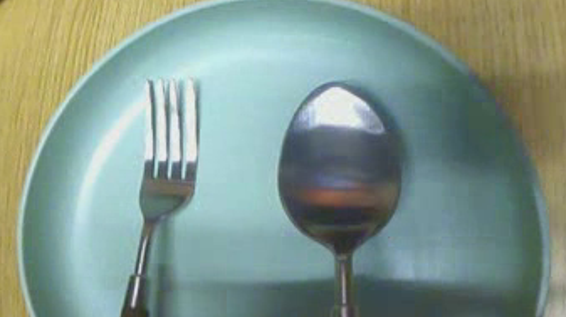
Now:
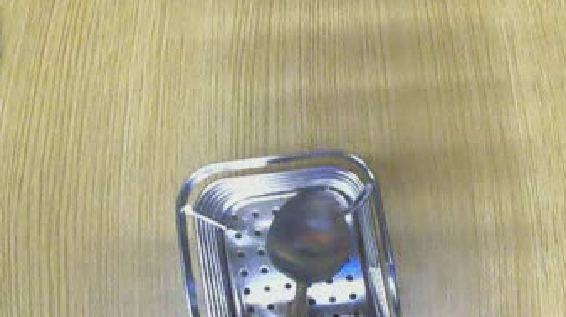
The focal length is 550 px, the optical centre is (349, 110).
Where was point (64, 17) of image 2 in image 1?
out of view
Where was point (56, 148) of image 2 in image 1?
out of view
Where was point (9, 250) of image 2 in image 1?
out of view
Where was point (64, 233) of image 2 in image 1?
out of view
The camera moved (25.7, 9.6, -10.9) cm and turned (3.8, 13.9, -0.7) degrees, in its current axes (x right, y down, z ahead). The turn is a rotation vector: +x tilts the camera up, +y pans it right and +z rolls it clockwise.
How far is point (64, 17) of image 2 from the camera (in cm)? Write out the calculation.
In image 1: out of view, so can't triangulate
Depth by eye ≈ 32.7 cm
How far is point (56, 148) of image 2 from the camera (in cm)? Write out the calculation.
In image 1: out of view, so can't triangulate
Depth by eye ≈ 29.7 cm
